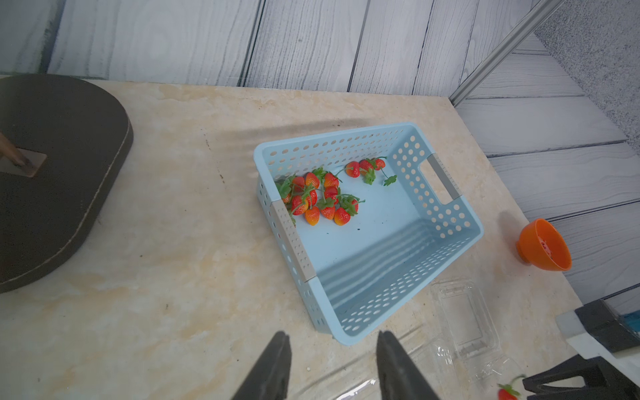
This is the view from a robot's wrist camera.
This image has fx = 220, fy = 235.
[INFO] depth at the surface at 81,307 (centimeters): 19.2
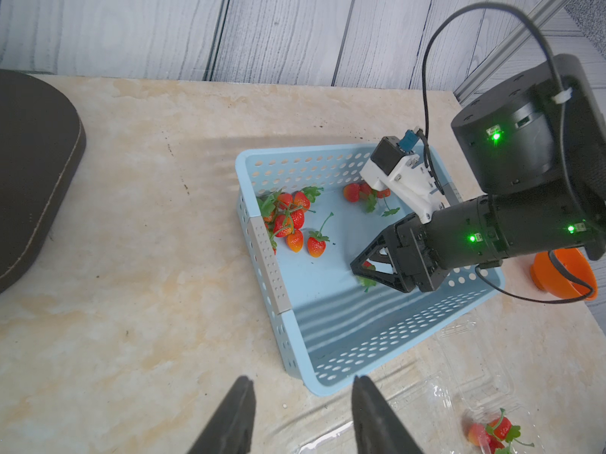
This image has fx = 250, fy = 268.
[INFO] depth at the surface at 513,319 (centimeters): 43.4
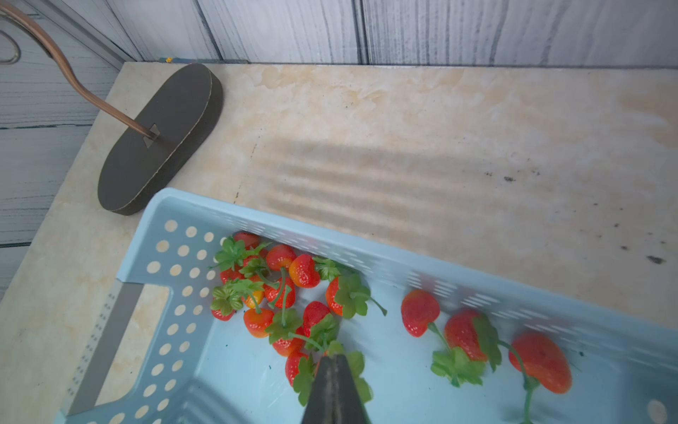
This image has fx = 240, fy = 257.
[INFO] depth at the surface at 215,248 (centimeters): 19.3
